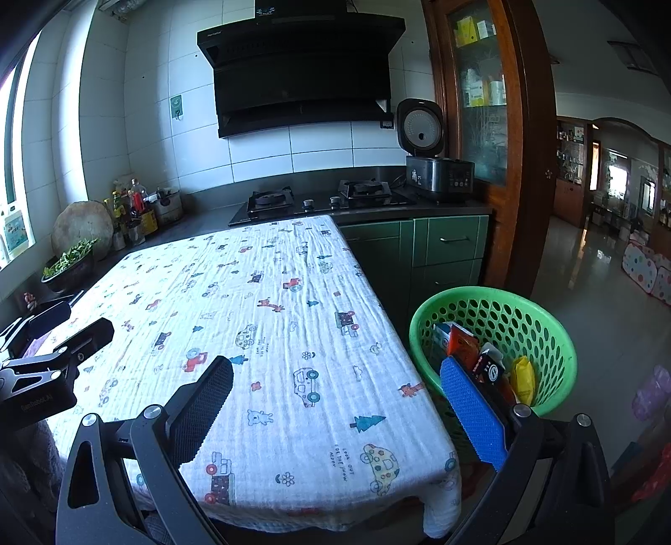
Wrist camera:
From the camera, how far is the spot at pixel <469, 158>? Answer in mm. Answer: 1113 mm
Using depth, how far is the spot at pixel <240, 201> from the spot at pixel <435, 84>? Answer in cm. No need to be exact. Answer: 132 cm
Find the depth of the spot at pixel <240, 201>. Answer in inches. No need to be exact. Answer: 51 in
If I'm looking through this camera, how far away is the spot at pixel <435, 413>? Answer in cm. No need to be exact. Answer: 21 cm
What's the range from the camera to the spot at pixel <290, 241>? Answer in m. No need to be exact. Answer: 0.64 m
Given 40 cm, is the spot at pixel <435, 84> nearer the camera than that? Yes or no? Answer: No
